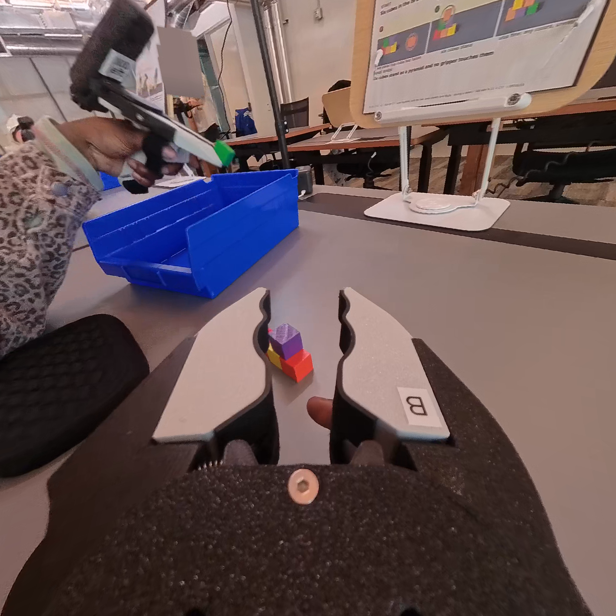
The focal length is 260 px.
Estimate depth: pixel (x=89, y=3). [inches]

155.9 in.

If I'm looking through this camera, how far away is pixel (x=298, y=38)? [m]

4.537 m.

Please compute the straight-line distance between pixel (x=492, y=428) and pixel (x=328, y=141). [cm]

237.8 cm.

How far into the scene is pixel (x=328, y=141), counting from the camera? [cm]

202.6 cm.

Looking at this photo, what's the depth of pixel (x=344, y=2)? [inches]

148.4 in.

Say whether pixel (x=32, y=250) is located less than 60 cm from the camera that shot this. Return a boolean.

True

